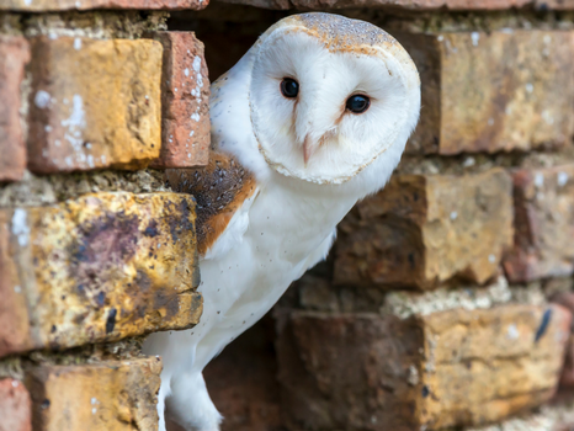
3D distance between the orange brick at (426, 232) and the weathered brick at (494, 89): 8.8 centimeters.
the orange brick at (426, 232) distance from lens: 72.6 centimeters.
